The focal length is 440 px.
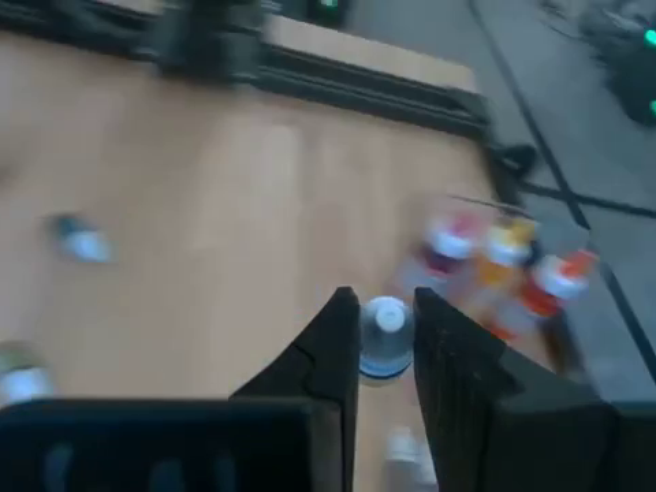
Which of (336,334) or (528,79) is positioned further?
(528,79)

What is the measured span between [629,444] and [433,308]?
0.06m

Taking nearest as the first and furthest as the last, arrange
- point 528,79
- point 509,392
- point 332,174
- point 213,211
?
point 509,392
point 213,211
point 332,174
point 528,79

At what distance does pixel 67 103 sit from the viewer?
415 millimetres

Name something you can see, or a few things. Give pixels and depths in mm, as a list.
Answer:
- small white-capped food coloring bottle [381, 336]: 100 mm

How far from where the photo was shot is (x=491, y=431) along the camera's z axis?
0.201 ft

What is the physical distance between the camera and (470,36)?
278.9 cm

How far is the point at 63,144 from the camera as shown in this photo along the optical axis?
1.266 ft

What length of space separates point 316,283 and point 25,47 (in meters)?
0.38

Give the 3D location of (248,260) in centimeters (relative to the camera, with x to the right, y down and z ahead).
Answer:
(-6.6, 1.2, 36.8)

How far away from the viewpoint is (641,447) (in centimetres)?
3.6

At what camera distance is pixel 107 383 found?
283mm

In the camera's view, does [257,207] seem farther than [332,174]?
No

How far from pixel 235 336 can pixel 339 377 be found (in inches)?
10.84

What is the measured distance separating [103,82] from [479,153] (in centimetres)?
43.3

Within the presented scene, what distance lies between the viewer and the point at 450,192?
494 mm

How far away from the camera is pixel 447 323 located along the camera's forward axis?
3.35 inches

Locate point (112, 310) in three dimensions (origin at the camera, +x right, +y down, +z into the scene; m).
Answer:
(-0.152, 0.046, 0.312)
